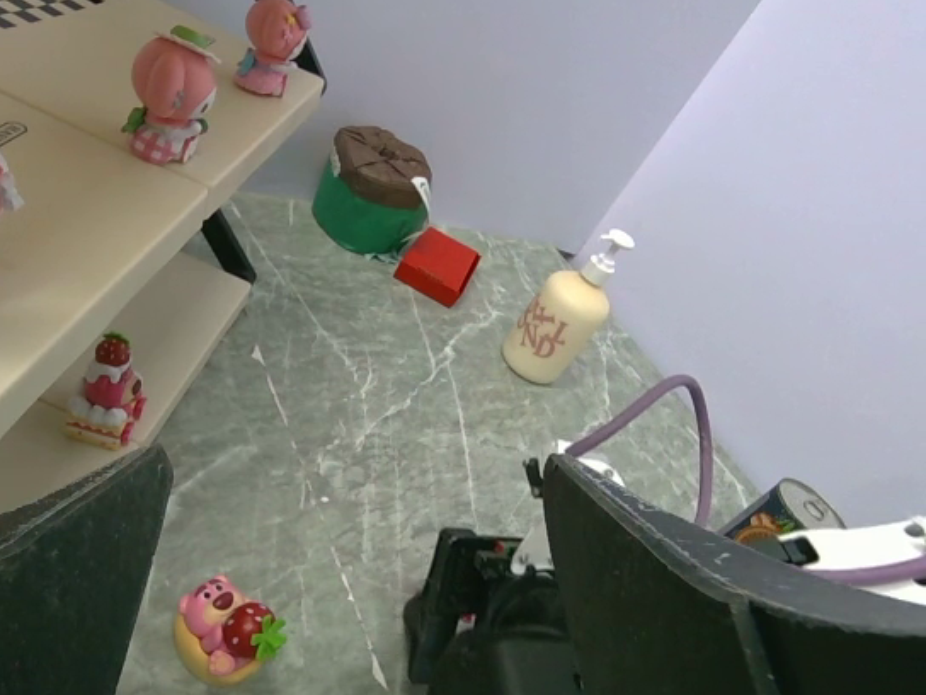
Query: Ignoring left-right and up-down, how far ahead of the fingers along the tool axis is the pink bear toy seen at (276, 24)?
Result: 0.357 meters
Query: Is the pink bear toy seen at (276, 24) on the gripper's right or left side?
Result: Left
